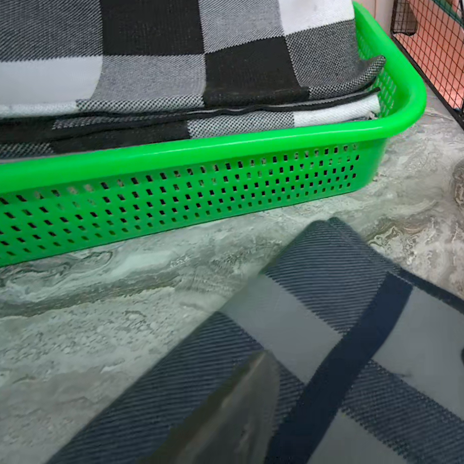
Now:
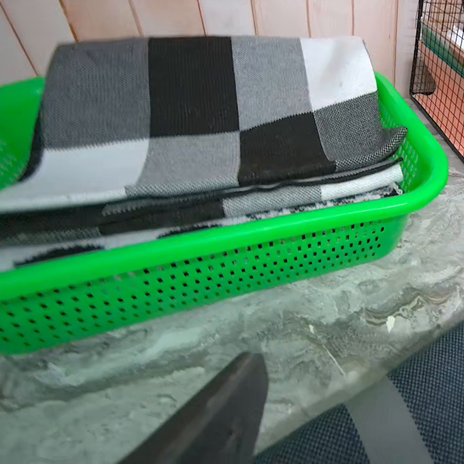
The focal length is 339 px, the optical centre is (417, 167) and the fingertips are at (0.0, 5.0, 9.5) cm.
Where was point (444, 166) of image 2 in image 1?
[422, 95]
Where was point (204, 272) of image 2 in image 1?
[169, 191]
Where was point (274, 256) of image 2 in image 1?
[244, 179]
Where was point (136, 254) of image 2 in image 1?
[89, 161]
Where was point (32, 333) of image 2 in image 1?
out of view
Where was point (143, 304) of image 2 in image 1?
[105, 222]
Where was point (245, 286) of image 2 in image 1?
[215, 211]
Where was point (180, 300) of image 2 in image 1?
[146, 221]
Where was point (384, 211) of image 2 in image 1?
[358, 134]
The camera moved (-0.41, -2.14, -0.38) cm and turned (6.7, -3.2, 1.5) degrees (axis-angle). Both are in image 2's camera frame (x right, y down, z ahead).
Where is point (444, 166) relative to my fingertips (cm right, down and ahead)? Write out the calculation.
Same point in image 1: (422, 95)
Lens distortion: small, but non-square pixels can throw off triangulation
Depth: about 27.5 cm
Right of the camera = (x - centre x) * depth / focal length = (444 - 417) * 27.5 / 339 = 2.2 cm
Down from the camera = (y - centre y) * depth / focal length = (166 - 167) * 27.5 / 339 = -0.1 cm
Offset = (right, down, depth) - fingertips = (2.2, -0.1, 27.5) - (0.0, 5.0, 9.5) = (2.2, -5.1, 18.0) cm
Between the fingers? no
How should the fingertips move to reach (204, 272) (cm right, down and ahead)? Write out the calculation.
Same point in image 1: (169, 191)
Lens distortion: small, but non-square pixels can throw off triangulation
Depth: about 22.8 cm
Right of the camera: about -14.3 cm
Down from the camera: about 6.6 cm
Offset = (right, down, depth) - fingertips = (-14.3, 6.6, 22.8) - (0.0, 5.0, 9.5) = (-14.3, 1.6, 13.3) cm
Between the fingers? no
